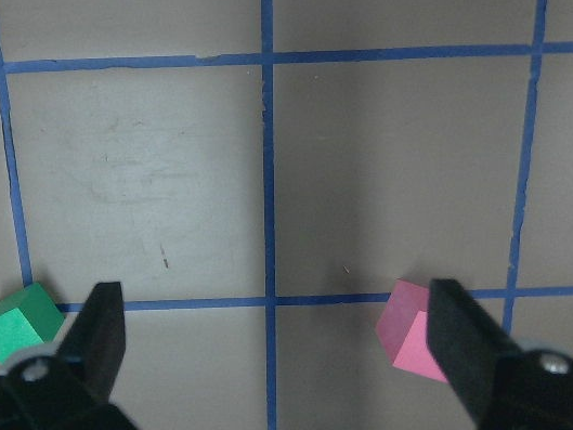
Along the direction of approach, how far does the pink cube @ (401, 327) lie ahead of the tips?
27.7cm.
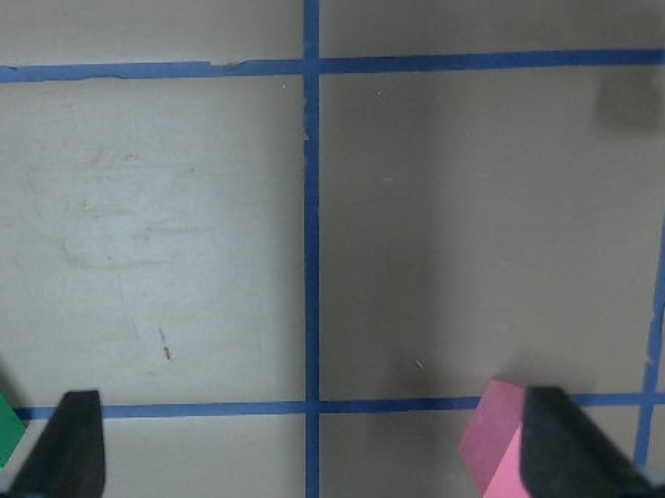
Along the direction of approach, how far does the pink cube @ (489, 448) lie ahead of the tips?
27.8cm.
